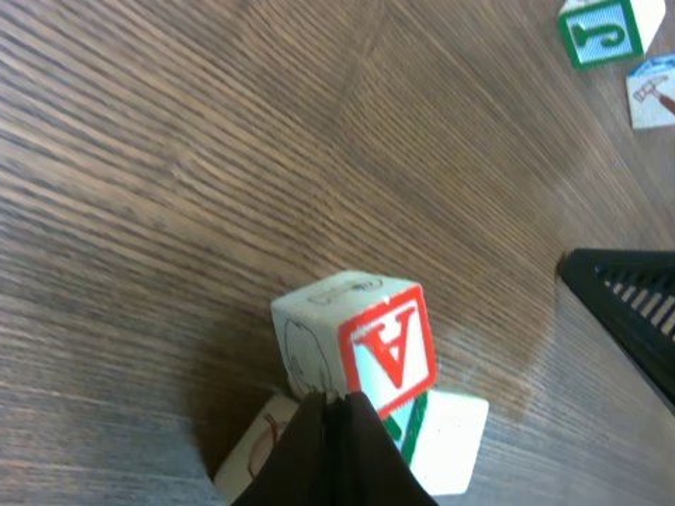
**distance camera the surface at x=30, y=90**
0.089 m

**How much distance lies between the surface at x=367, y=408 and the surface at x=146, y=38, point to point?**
0.092 m

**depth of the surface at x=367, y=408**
0.083 m

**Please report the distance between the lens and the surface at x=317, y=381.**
0.117 m

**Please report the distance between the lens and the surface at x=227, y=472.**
0.118 m

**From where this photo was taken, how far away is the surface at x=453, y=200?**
0.169 m

